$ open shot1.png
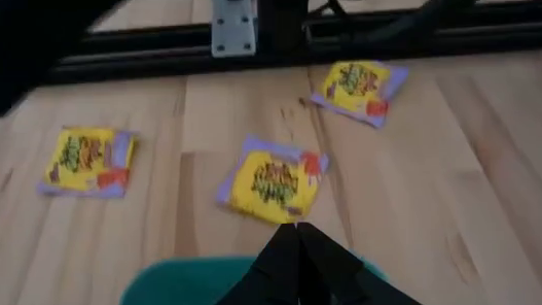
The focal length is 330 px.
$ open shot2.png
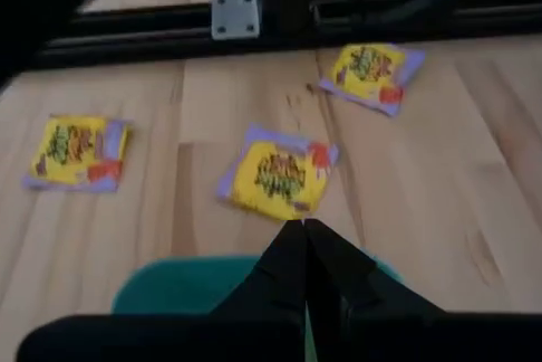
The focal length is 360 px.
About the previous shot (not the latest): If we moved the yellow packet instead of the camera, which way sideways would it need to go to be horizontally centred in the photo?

right

